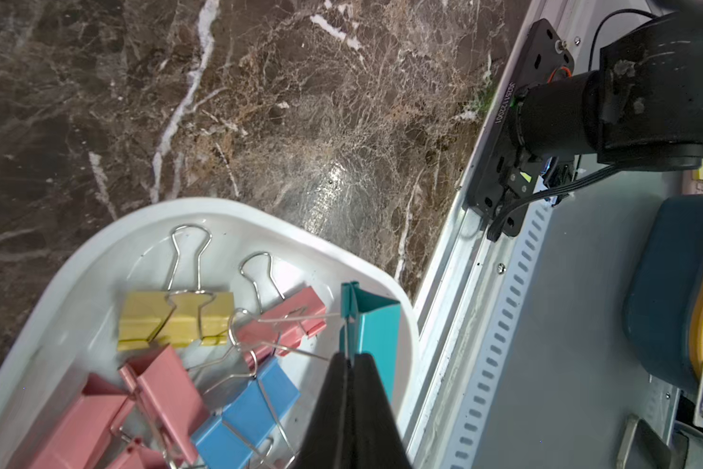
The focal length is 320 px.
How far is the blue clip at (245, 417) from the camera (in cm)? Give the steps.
Real size ≈ 2.5 cm
Edges: (231, 403), (265, 437)
Apparent size = √((265 − 231)² + (437 − 403)²) = 48 px
Depth = focal length × real size ÷ apparent size = 320 × 2.5 ÷ 48 = 16.7 cm
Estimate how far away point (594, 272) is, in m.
0.37
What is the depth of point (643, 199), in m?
0.43
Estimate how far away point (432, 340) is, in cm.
25.9
